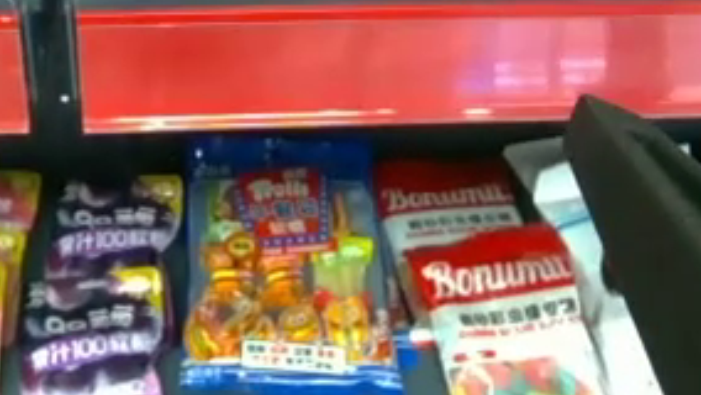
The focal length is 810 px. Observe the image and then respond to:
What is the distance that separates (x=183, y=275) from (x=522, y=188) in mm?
284

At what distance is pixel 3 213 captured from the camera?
1.902 ft

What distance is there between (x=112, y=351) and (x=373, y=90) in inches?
14.07

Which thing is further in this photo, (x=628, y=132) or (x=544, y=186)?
(x=544, y=186)

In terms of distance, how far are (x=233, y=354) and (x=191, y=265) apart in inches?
2.93

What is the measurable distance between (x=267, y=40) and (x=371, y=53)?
0.031 meters

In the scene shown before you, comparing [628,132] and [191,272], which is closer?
[628,132]

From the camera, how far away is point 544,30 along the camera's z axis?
0.817ft

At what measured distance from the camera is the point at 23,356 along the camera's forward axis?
0.517 meters

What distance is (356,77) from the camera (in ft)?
0.795

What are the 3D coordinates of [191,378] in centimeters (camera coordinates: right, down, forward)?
(-10.6, 11.9, 52.5)

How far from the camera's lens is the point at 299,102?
0.241m

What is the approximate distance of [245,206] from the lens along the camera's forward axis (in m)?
0.604

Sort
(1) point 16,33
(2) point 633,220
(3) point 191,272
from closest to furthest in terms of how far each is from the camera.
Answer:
(2) point 633,220
(1) point 16,33
(3) point 191,272

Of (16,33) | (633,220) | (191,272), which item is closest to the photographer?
(633,220)

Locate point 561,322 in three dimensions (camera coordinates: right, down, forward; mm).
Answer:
(143, 87, 608)

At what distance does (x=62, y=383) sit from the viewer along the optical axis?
0.505 meters

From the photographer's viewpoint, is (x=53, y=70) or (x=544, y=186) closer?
(x=53, y=70)

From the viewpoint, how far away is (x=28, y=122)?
0.226 meters

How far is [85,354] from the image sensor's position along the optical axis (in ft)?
1.720

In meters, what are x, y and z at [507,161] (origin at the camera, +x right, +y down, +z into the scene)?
(0.127, -0.031, 0.712)

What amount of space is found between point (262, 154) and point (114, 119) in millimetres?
412

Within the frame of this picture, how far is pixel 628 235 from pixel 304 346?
45.3cm
